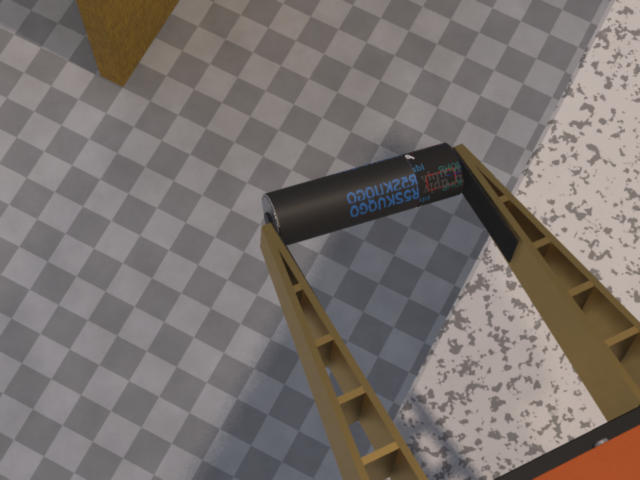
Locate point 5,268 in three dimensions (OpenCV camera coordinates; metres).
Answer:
(-0.353, 0.032, 1.479)

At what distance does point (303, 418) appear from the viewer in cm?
142.0

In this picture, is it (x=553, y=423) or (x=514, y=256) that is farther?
(x=553, y=423)

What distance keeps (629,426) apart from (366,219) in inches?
4.21

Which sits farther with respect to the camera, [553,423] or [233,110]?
[233,110]

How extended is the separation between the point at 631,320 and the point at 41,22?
129.2 centimetres

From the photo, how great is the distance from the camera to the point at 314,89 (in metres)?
1.559

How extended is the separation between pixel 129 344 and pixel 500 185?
1.059m

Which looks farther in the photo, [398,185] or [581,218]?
[581,218]

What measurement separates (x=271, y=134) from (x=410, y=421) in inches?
40.17

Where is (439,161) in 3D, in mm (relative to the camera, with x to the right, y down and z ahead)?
(39, -26, 434)

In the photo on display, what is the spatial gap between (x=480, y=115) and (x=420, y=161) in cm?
113.2

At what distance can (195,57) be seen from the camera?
1.573 m

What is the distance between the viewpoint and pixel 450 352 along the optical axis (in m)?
0.552

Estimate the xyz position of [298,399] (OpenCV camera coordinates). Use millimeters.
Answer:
(-23, 173, 1427)

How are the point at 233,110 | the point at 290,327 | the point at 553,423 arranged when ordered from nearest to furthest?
the point at 290,327
the point at 553,423
the point at 233,110

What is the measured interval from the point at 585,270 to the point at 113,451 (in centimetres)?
106.0

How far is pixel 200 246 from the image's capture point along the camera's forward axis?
4.885ft

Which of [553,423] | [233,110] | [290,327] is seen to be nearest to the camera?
[290,327]

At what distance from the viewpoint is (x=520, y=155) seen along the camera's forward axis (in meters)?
1.530

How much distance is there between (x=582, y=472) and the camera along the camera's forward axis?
37.5cm

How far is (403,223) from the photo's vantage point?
1500 millimetres

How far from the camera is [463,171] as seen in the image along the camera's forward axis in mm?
439
